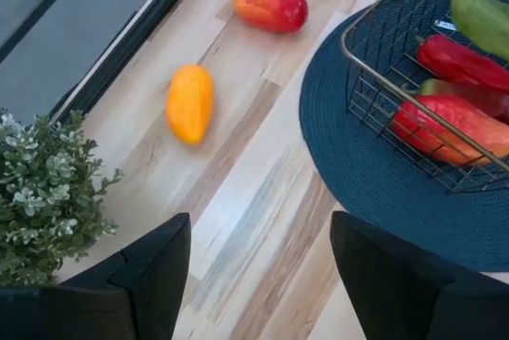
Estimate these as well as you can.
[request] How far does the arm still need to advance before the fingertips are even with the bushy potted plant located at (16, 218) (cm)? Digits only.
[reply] 10.9
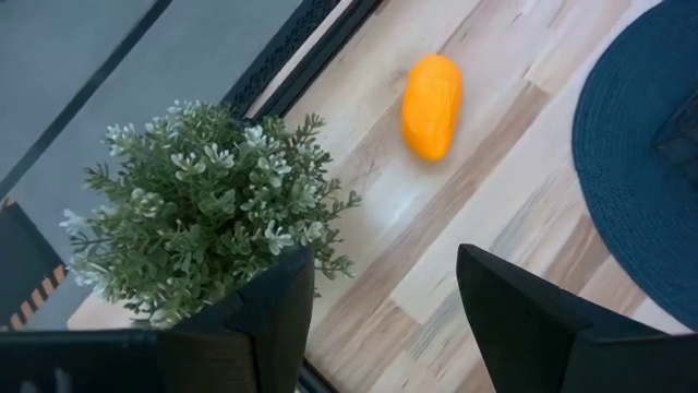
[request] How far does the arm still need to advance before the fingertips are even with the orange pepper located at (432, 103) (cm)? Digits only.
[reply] 25.6
